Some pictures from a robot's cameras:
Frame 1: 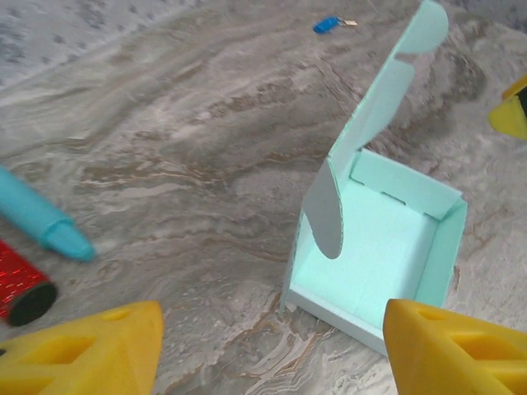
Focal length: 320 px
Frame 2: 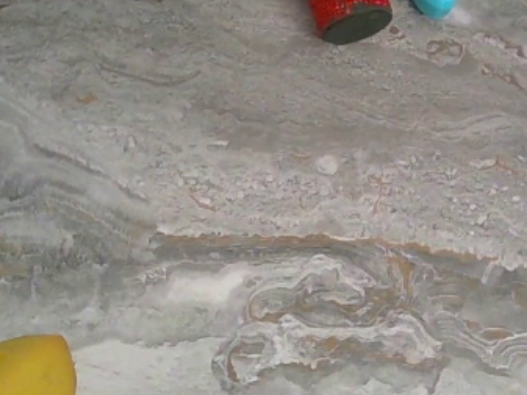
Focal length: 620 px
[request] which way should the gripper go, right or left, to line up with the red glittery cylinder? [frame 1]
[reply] Left
